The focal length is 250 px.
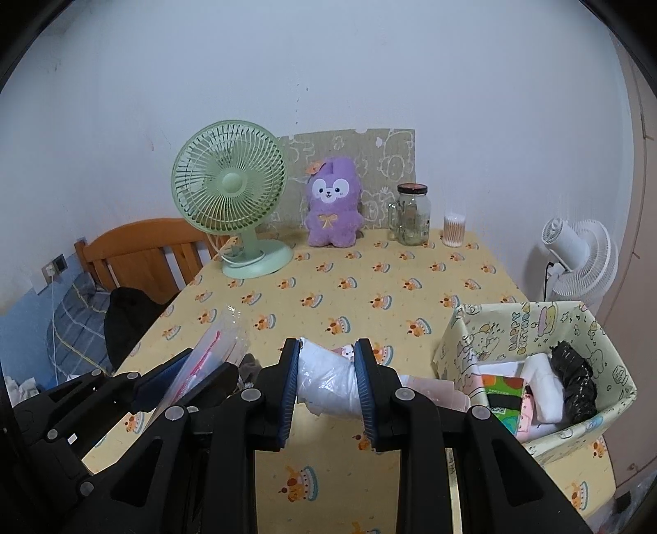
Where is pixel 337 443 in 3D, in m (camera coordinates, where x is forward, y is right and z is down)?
(0.218, 0.011, 0.160)

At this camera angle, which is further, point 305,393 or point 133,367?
point 133,367

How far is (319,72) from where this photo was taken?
1.558 ft

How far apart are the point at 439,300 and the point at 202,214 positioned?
1.445ft

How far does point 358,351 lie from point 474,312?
16.9 centimetres

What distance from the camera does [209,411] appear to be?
0.238 feet

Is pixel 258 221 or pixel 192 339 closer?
pixel 192 339

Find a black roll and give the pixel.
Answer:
(573, 381)

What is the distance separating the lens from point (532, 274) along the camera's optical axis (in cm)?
69.2

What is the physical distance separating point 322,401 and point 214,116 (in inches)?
29.74

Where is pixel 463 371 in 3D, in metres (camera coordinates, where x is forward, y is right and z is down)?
(0.175, 0.111, 0.071)

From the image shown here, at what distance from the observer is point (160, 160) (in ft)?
2.03

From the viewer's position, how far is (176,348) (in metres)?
0.35

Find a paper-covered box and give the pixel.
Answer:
(583, 327)

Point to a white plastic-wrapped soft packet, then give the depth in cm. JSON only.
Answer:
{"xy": [329, 381], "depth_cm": 11.0}

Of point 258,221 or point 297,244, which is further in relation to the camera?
point 297,244

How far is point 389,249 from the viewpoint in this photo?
0.58 metres

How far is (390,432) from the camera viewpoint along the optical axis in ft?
0.22

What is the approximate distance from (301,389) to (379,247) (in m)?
0.51

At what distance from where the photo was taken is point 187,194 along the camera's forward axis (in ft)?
1.24
